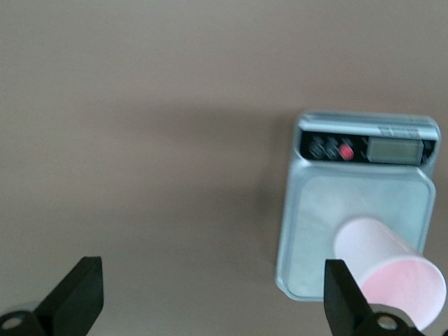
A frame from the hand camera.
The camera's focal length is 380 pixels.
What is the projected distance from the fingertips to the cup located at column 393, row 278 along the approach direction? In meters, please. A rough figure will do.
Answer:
0.13 meters
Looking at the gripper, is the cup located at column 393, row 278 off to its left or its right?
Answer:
right
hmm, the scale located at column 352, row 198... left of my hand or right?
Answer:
right
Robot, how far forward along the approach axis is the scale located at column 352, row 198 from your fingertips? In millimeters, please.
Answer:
214 millimeters
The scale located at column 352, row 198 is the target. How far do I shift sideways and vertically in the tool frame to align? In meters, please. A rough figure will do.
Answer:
0.13 meters right / 0.03 meters down
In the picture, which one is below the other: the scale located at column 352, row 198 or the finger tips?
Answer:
the finger tips
